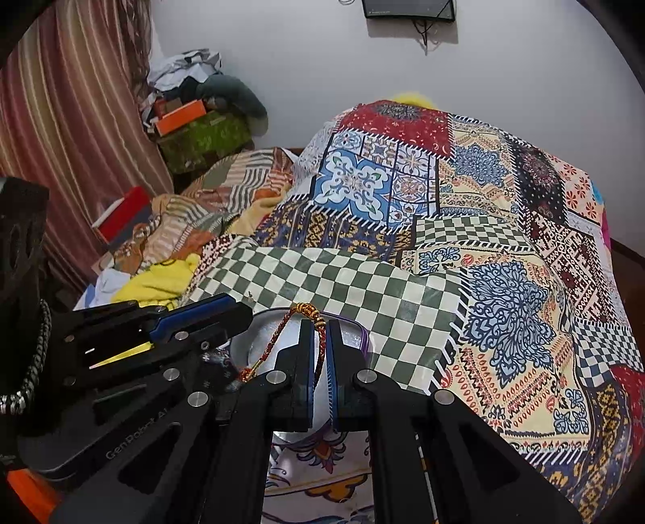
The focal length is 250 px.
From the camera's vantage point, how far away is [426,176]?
1.314ft

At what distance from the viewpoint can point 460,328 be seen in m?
0.147

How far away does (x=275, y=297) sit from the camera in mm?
217

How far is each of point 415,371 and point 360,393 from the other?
0.091 meters

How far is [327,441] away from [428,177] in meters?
0.430

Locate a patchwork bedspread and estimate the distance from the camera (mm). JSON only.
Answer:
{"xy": [503, 282], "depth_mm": 174}

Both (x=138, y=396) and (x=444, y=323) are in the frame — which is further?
(x=444, y=323)

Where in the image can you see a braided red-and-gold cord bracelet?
(318, 362)

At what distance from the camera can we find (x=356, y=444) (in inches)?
5.26

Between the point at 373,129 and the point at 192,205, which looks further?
the point at 192,205

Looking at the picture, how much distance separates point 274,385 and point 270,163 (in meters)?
0.843

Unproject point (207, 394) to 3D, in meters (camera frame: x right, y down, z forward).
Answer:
(-0.033, 0.040, 0.066)

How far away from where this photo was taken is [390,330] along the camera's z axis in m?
0.173

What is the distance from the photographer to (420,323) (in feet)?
0.535

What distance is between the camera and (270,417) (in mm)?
63

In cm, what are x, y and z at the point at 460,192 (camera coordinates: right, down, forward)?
(24.3, -12.4, 35.1)

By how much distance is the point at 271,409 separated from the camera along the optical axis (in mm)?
66

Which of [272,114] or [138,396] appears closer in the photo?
[138,396]

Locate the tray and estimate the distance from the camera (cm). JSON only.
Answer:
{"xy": [258, 343], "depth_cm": 17.9}

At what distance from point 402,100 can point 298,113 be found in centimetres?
58.9
